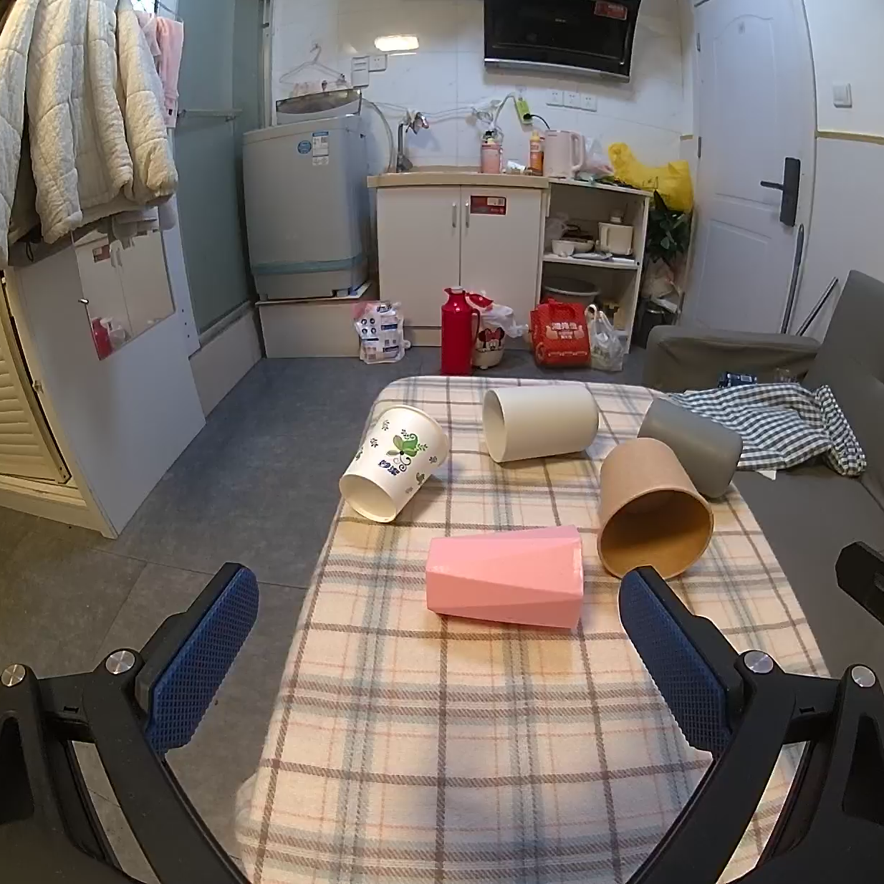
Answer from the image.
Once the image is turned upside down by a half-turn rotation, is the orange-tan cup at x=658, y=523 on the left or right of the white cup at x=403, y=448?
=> left
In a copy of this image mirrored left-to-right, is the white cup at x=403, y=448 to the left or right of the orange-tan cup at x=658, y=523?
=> right
